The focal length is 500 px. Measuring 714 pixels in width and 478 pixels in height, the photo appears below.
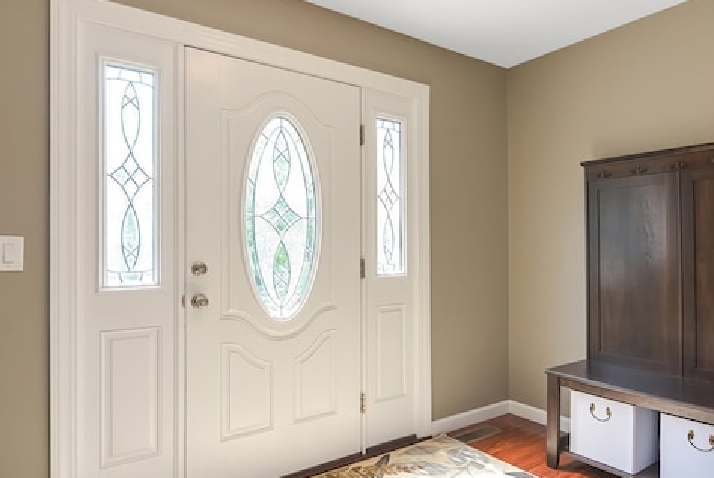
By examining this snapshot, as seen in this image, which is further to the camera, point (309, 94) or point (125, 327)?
point (309, 94)

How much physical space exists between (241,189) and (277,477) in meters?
1.46

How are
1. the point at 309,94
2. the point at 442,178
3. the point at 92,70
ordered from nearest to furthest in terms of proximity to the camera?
1. the point at 92,70
2. the point at 309,94
3. the point at 442,178

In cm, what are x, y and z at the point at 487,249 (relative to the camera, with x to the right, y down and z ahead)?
(92, 7, 342)

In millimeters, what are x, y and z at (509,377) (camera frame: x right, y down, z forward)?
(1113, 1004, 3532)

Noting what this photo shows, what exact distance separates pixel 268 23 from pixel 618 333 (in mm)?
2514

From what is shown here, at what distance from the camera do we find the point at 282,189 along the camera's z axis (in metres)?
2.59

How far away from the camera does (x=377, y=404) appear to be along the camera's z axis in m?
2.91

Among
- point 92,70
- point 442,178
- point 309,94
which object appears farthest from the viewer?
point 442,178

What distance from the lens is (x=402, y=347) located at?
9.91ft

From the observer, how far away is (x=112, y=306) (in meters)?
2.16

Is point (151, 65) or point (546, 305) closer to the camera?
point (151, 65)

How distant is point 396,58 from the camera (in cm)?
301

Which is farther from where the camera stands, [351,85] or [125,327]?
[351,85]

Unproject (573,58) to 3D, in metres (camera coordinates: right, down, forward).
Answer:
(1.41, -1.17, 3.11)

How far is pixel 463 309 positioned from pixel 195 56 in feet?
7.14

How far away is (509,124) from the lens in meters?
3.54

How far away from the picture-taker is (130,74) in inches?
87.2

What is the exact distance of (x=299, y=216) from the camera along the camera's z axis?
264cm

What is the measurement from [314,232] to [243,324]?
59cm

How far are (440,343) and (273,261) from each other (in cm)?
127

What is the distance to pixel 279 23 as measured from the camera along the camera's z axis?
2580 millimetres

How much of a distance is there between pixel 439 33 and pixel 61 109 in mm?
2071
